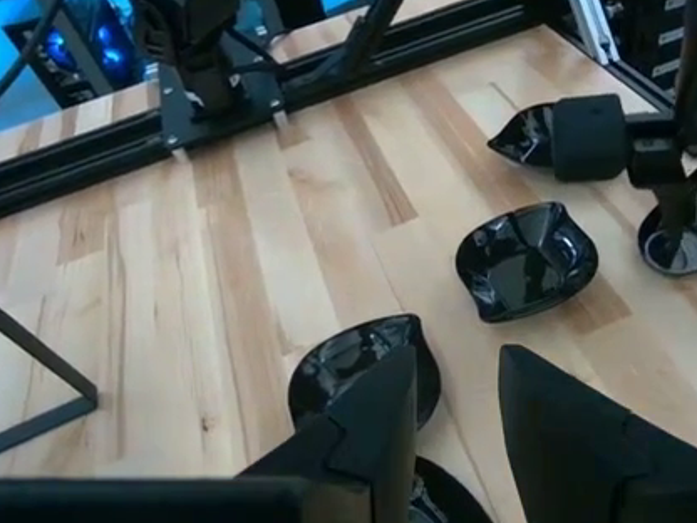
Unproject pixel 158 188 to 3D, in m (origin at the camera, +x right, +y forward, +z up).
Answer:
(-0.182, 0.552, 0.070)

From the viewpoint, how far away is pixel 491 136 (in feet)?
1.570

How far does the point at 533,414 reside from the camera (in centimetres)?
8.1

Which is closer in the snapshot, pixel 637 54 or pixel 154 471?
pixel 154 471

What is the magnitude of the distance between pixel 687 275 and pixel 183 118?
489mm

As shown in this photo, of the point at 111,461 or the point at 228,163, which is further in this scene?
the point at 228,163

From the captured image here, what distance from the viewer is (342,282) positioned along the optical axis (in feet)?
1.341

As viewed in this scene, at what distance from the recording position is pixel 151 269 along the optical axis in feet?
1.557

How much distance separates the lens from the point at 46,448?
1.244 ft

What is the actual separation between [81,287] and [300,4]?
1.757 m

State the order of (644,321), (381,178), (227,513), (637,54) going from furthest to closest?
(637,54)
(381,178)
(644,321)
(227,513)

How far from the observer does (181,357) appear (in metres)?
0.400

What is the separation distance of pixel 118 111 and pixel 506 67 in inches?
17.75

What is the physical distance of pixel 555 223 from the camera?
0.358 meters

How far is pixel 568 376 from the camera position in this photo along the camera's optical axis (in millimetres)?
86

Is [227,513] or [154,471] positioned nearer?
[227,513]

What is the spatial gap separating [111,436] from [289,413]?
0.122 meters

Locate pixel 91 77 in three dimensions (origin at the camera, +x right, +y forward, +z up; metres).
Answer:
(-0.775, 1.760, 0.557)

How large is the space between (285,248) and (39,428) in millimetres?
210

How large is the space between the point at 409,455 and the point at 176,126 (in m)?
0.547

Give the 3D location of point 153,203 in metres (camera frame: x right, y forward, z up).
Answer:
(-0.182, 0.536, 0.054)

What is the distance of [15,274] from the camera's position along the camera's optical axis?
20.34 inches

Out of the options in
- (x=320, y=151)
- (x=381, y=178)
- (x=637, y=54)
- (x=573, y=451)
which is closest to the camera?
(x=573, y=451)
